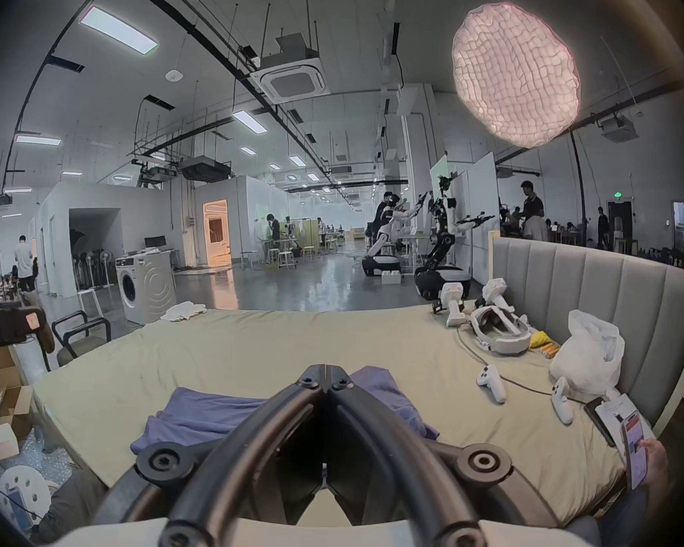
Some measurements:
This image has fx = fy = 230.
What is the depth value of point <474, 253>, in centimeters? About 317.7 cm from the camera.
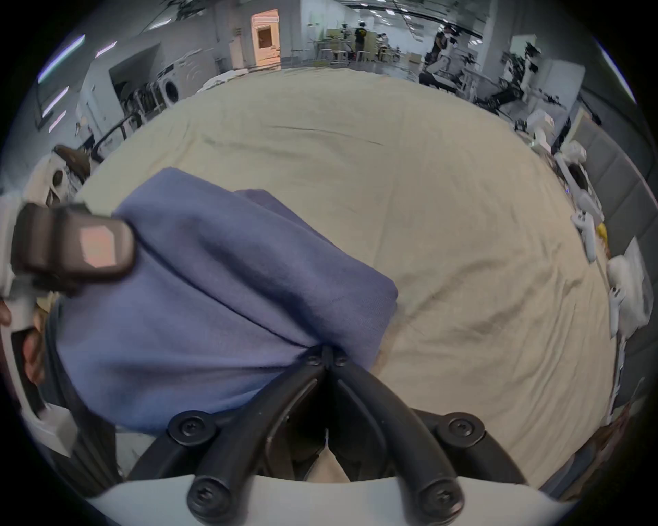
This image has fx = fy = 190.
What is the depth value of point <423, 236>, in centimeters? About 13.4 cm from the camera.
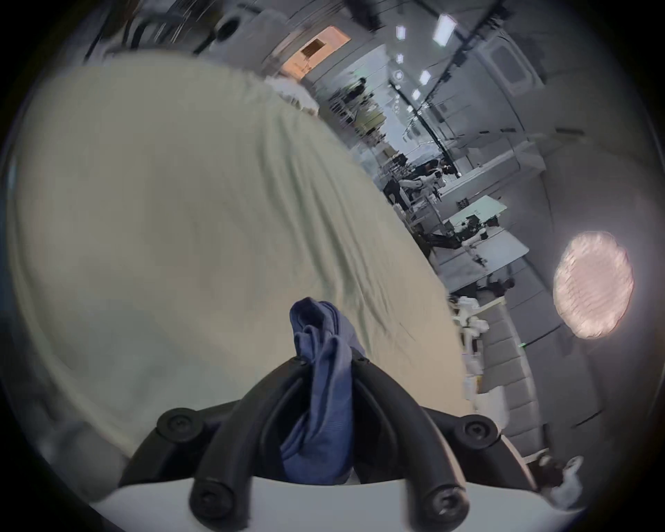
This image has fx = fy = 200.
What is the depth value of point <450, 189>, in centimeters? About 488.7 cm from the camera.
